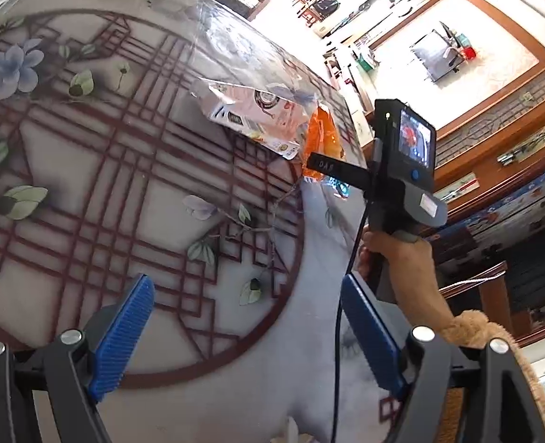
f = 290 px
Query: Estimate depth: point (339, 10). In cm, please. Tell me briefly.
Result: The range from the camera to point (339, 10) is 384cm.
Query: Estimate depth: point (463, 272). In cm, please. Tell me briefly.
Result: The range from the camera to point (463, 272) is 324cm.
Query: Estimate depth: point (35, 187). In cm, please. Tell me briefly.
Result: The range from the camera to point (35, 187) is 16cm.
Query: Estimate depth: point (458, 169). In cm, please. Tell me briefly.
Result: The range from the camera to point (458, 169) is 211cm.
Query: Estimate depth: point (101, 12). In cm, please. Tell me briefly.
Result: The range from the camera to point (101, 12) is 26cm.
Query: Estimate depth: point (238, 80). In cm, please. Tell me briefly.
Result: The range from the camera to point (238, 80) is 40cm.
